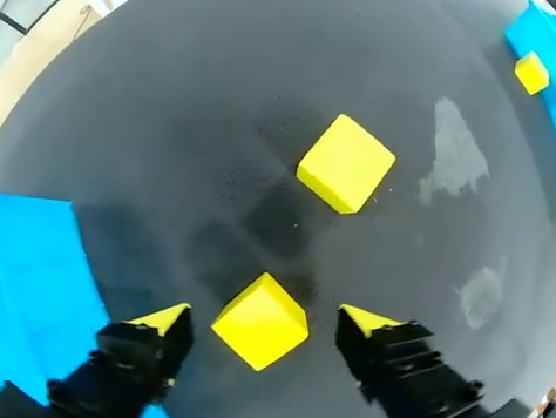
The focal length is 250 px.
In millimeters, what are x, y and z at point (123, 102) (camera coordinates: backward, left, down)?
(-131, 102, -73)

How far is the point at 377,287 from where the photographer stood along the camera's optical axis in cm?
12.2

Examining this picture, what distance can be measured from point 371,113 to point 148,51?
15.7cm

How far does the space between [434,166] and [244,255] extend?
0.400 ft

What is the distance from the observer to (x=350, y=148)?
0.317ft

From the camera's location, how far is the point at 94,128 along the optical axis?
13.1 centimetres

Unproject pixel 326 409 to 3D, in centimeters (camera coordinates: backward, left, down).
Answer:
(-11.8, -3.4, 12.7)

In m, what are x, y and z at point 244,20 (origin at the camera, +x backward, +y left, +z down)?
(-0.132, 0.021, -0.130)

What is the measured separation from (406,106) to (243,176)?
0.353 feet

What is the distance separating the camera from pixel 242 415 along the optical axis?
118 mm

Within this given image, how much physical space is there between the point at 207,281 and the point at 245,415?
0.10 m

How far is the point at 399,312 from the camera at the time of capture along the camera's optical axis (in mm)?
121

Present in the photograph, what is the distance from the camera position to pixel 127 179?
12.8cm

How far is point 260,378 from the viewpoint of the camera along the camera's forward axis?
0.12 meters

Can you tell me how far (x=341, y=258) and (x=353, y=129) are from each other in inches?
2.55

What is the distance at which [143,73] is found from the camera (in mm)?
132

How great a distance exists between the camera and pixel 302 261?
124 mm

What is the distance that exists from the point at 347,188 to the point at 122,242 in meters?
0.13
